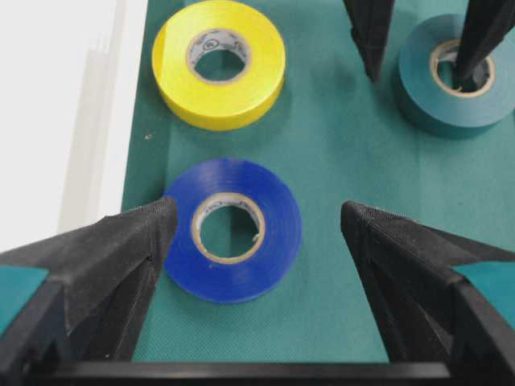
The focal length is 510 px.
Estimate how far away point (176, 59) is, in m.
0.283
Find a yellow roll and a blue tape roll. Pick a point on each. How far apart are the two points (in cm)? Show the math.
Yellow roll: pixel (208, 26), depth ≈ 29.0 cm
Blue tape roll: pixel (217, 184), depth ≈ 26.4 cm
Gap in the image plane ≈ 9.0 cm
Depth gap = 29.0 - 26.4 = 2.6 cm
Total distance = √(gap in the image plane² + depth gap²) = √(9.0² + 2.6²) = 9.4 cm
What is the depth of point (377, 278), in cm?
13.1
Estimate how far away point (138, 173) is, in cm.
28.2
